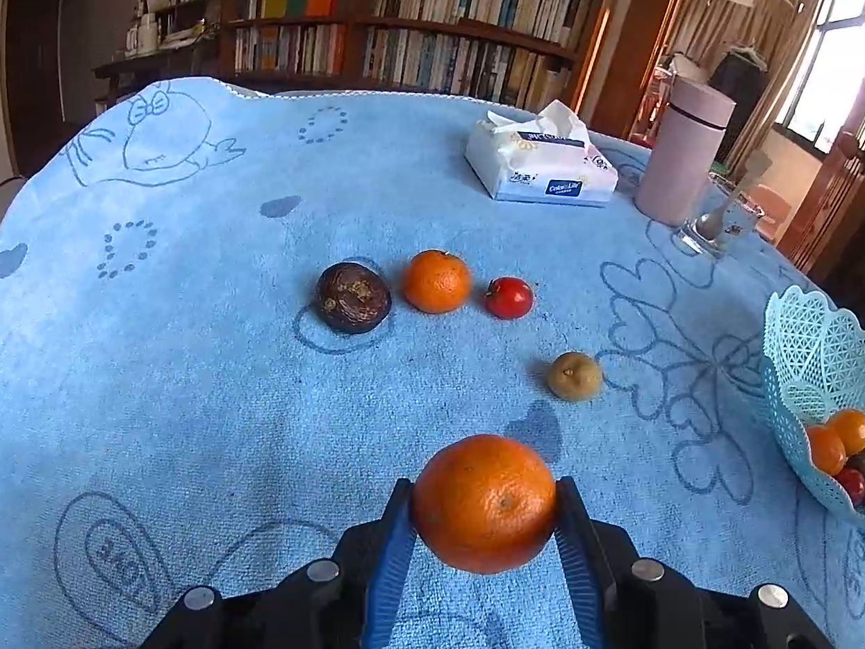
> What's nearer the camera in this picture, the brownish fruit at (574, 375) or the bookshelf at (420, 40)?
The brownish fruit.
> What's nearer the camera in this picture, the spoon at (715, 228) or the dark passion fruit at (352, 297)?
The dark passion fruit.
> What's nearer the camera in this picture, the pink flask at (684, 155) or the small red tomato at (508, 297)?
The small red tomato.
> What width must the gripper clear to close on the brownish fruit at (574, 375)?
1.2 inches.
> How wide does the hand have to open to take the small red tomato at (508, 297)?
1.2 inches.
